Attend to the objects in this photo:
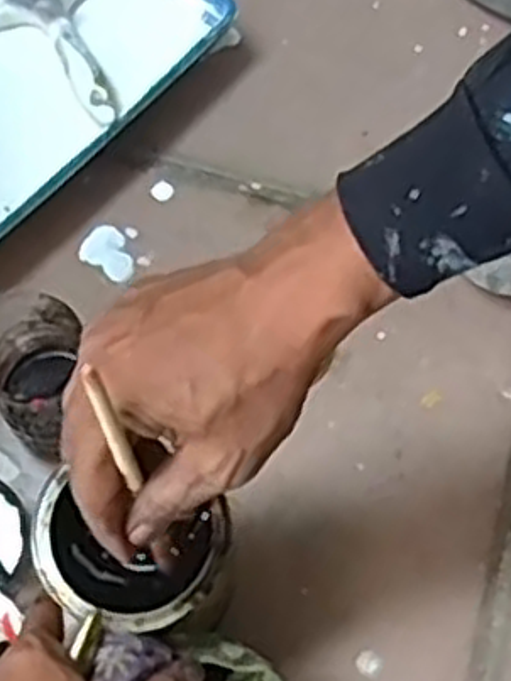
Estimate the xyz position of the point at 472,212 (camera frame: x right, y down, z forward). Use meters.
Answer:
(0.077, -0.046, 0.383)

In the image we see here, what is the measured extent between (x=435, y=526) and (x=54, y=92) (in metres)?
0.39

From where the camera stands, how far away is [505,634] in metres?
0.64

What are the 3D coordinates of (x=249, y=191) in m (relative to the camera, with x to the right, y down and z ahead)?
(-0.004, -0.107, 0.752)

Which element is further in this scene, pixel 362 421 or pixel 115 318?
pixel 362 421

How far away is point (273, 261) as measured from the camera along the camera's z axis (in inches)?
16.24

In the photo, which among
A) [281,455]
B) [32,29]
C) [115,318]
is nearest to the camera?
[115,318]

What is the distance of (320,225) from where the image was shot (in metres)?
0.41

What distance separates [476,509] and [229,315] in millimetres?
314

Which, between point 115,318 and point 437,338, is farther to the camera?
point 437,338

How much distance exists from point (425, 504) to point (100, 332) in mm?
306

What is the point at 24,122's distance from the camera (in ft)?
2.39

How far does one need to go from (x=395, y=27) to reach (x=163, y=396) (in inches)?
19.12

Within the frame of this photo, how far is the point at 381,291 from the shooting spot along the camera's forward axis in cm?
40.2

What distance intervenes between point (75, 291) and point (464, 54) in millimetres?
344

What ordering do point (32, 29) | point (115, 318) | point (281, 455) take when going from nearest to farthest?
point (115, 318) → point (281, 455) → point (32, 29)

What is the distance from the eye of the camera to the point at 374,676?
2.076 ft

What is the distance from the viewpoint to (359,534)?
25.99 inches

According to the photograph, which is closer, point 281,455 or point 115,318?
point 115,318

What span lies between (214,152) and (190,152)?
0.057 feet

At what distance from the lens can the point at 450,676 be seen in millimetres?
633

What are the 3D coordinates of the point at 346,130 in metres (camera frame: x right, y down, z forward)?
(0.066, -0.153, 0.765)

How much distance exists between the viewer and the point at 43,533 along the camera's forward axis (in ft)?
1.79
